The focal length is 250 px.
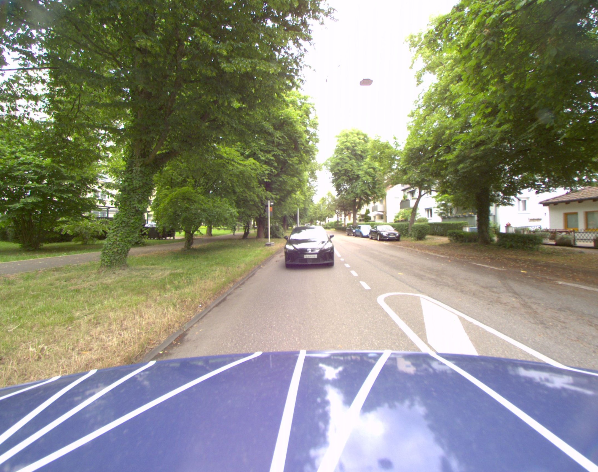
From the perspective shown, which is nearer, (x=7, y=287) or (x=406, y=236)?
(x=7, y=287)

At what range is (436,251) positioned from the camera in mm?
13924

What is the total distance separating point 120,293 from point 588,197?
2305 cm

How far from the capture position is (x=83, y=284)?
6113mm

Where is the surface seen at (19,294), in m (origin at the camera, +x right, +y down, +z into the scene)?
(-5.67, 1.19, 5.29)

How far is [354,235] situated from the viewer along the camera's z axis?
3087 centimetres

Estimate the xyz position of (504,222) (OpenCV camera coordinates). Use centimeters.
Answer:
(1726, -120, 2065)

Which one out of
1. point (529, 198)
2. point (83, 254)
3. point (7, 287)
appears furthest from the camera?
point (529, 198)

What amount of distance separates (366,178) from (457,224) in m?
14.9

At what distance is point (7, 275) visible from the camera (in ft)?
24.4

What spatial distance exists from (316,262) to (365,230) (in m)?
20.1

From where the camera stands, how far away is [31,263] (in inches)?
380

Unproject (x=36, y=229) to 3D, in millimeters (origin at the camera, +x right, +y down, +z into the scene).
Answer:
(-13667, -361, 13406)

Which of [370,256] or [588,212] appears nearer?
[370,256]

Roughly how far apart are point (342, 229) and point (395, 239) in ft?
106

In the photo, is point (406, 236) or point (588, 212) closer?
point (588, 212)

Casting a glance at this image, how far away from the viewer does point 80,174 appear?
805 centimetres

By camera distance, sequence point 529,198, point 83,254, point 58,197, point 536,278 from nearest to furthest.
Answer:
point 536,278
point 83,254
point 58,197
point 529,198

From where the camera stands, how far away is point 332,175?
131 feet

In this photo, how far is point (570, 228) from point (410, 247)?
10.4m

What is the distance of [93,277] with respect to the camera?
6.55 m

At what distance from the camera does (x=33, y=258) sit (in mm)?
11343

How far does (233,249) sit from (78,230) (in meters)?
10.3
